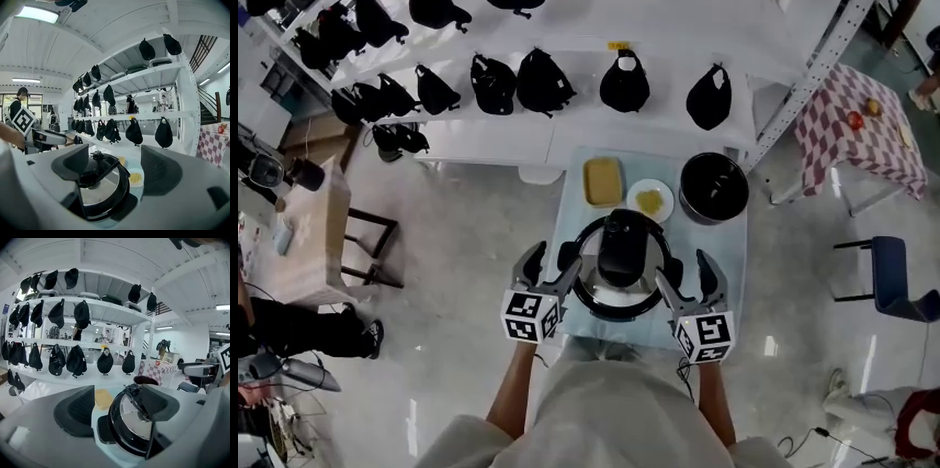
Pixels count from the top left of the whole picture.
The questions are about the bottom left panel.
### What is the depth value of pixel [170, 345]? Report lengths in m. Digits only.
3.433

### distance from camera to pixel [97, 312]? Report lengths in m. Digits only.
0.789

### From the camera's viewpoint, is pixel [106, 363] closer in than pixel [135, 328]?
yep

